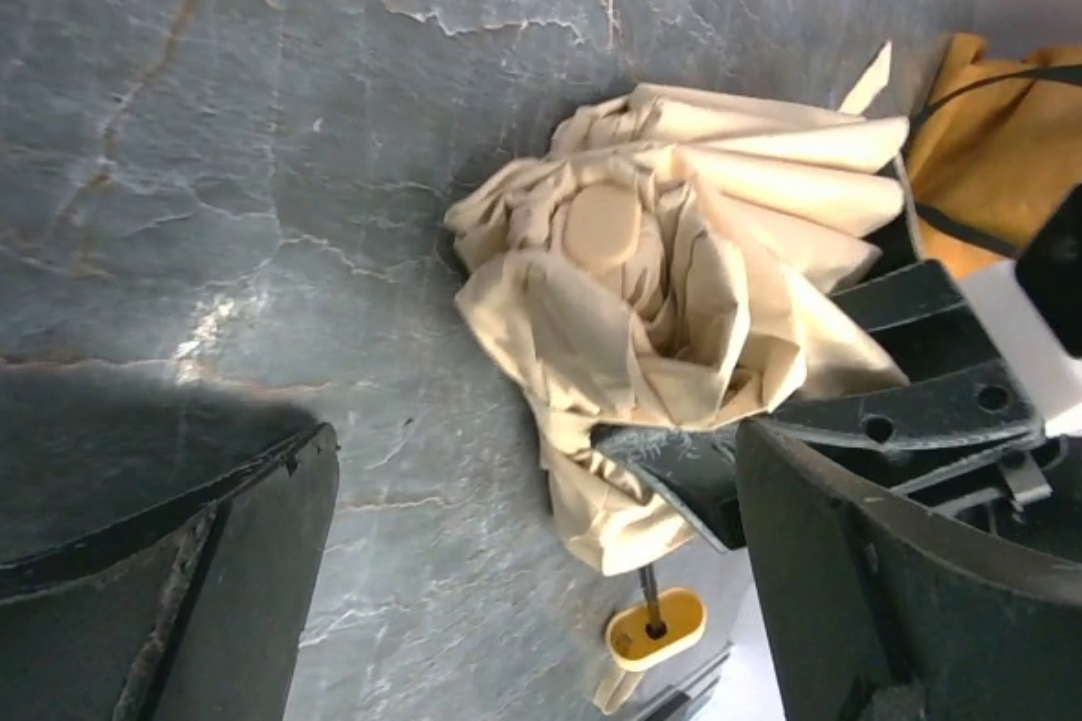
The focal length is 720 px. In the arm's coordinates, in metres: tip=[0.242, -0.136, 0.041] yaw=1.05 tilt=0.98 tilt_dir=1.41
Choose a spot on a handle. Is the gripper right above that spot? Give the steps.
Handle: pixel (657, 626)
Going straight down, the gripper lands at: (403, 381)
Gap right in the picture ≈ 0.137 m
Gap up in the picture ≈ -0.231 m
Picture right, in the arm's axes = (cos(yaw), sin(yaw)) = (cos(1.05), sin(1.05)) = (0.498, 0.867)
Picture up, in the arm's axes = (-sin(yaw), cos(yaw)) = (-0.867, 0.498)
Move = gap right × picture right + gap up × picture up = 0.137 × (0.498, 0.867) + (-0.231) × (-0.867, 0.498) = (0.269, 0.004) m
New position = tip + move = (0.242, -0.136) + (0.269, 0.004) = (0.511, -0.132) m
Length of the move = √(0.269² + 0.004²) = 0.269 m
Lined up (within 0.02 m)? 0.269 ≥ 0.02, so no
